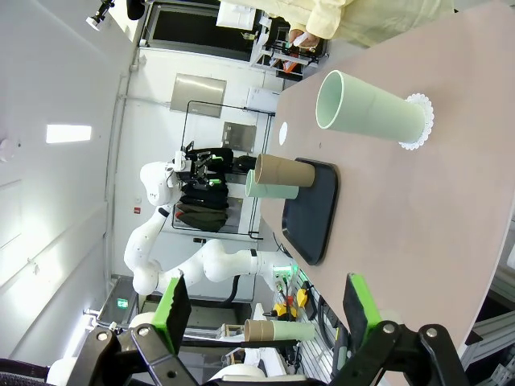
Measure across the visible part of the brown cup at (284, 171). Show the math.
Actual span ≈ 7.0 cm
Edge pixels: (284, 184), (286, 159)
Span in the image = sqrt((286 - 284)^2 + (184 - 159)^2) = 25 px
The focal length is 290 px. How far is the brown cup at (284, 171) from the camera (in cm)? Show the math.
Depth = focal length * actual span / span in the image = 290 * 7.0 / 25 = 81.2 cm
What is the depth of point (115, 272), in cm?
464.9
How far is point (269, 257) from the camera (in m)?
1.25
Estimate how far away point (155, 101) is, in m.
4.18
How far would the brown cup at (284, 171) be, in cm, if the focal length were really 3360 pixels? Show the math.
Depth = focal length * actual span / span in the image = 3360 * 7.0 / 25 = 940.8 cm
